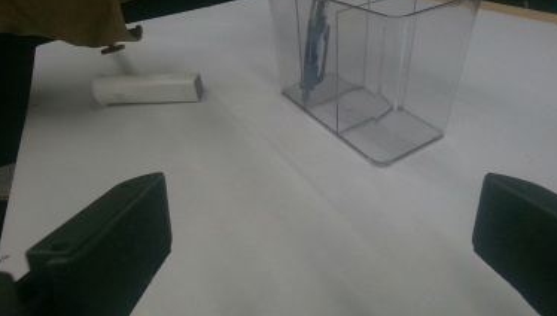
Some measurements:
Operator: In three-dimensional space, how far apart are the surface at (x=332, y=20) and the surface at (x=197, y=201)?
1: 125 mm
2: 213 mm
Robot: 1: 125 mm
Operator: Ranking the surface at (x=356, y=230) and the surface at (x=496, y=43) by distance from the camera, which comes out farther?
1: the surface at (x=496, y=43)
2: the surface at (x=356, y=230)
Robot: 1: the surface at (x=496, y=43)
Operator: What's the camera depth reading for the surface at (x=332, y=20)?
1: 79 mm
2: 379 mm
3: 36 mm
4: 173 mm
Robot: 4: 173 mm
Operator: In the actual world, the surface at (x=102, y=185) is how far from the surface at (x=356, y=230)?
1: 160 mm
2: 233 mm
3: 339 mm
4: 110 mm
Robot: 1: 160 mm
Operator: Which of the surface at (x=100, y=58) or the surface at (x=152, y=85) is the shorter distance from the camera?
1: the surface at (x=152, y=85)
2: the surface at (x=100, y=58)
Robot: 1: the surface at (x=152, y=85)
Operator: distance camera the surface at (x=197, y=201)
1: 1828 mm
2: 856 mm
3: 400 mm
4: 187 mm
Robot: 4: 187 mm
